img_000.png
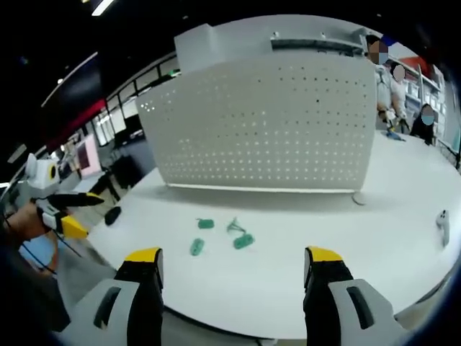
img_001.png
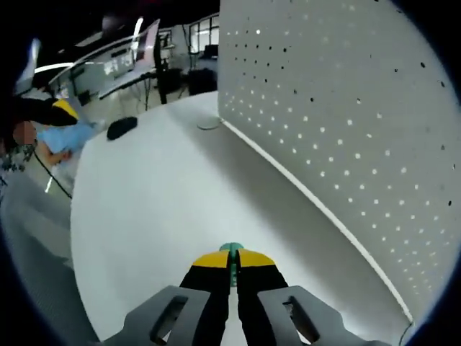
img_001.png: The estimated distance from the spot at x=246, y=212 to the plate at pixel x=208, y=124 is 23 centimetres.
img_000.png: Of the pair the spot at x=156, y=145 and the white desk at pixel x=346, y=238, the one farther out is the spot at x=156, y=145.
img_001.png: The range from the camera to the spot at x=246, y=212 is 19 centimetres.
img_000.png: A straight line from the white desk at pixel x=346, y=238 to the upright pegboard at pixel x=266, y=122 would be 33 centimetres long.
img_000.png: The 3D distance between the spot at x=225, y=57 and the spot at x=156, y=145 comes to 265 centimetres.
